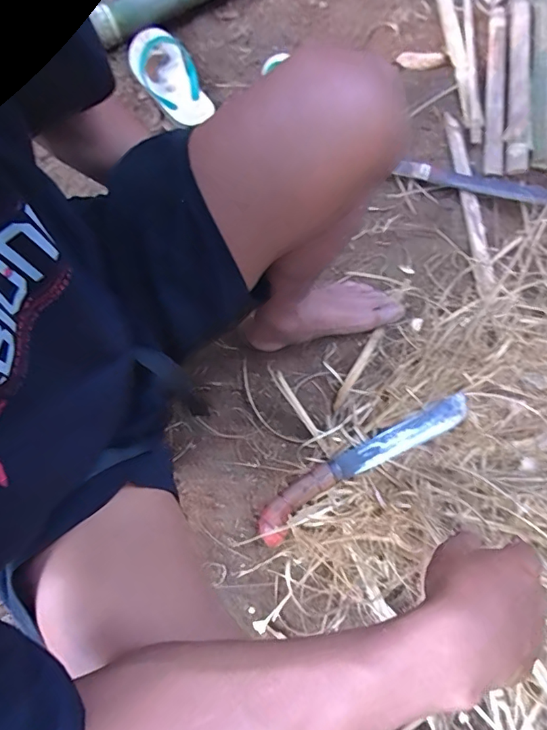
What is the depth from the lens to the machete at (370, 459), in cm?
68.6
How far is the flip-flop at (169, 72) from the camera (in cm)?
93.1
